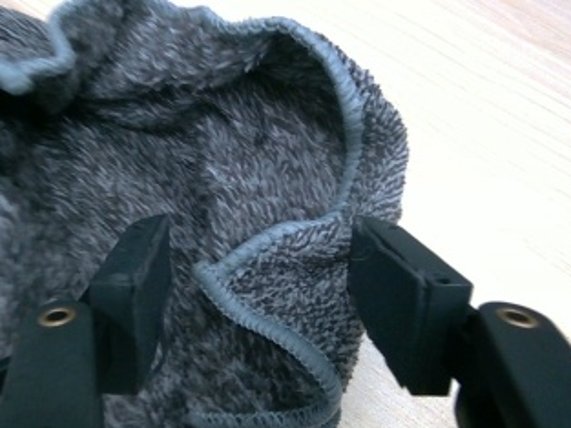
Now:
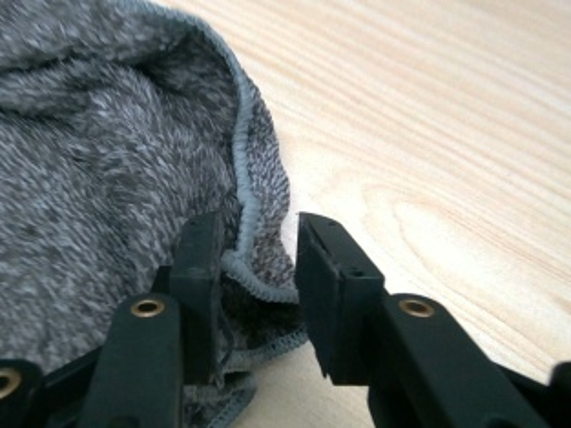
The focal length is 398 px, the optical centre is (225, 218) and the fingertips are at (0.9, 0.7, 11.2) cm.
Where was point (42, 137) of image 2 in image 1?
[157, 144]
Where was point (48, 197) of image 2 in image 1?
[173, 202]
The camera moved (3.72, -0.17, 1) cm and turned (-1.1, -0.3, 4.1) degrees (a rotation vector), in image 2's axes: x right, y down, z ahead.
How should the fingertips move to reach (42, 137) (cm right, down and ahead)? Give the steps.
In image 1: (157, 144)
Lens distortion: small
With the camera's turn undone = (157, 144) rotated by (1.1, 0.3, -4.1) degrees = (153, 141)
Parallax in x = 153 − 42 = 111 px
Pixels from centre = 153 − 225 = -72 px
Depth = (focal length × move right − pixels from centre × move ahead) ÷ parallax = (398 × 3.72 − (-72) × 1) ÷ 111 = (1480.56 − (-72)) ÷ 111 = 1552.56 ÷ 111 = 14.0 cm
Right of the camera = (x − centre x) × depth ÷ focal length = (42 − 225) × 14.0 ÷ 398 = -6.4 cm
Down from the camera = (y − centre y) × depth ÷ focal length = (137 − 218) × 14.0 ÷ 398 = -2.8 cm
Offset = (right, down, depth) − fingertips = (-6.4, -2.8, 14.0) − (0.9, 0.7, 11.2) = (-7.3, -3.5, 2.8) cm
Between the fingers? no
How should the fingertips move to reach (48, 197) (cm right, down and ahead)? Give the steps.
In image 1: (173, 202)
Lens distortion: small
With the camera's turn undone = (173, 202) rotated by (1.1, 0.3, -4.1) degrees = (174, 198)
Parallax in x = 174 − 48 = 126 px
Pixels from centre = 174 − 225 = -51 px
Depth = (focal length × move right − pixels from centre × move ahead) ÷ parallax = (398 × 3.72 − (-51) × 1) ÷ 126 = (1480.56 − (-51)) ÷ 126 = 1531.56 ÷ 126 = 12.2 cm
Right of the camera = (x − centre x) × depth ÷ focal length = (48 − 225) × 12.2 ÷ 398 = -5.4 cm
Down from the camera = (y − centre y) × depth ÷ focal length = (197 − 218) × 12.2 ÷ 398 = -0.6 cm
Offset = (right, down, depth) − fingertips = (-5.4, -0.6, 12.2) − (0.9, 0.7, 11.2) = (-6.3, -1.3, 1.0) cm
Between the fingers? no
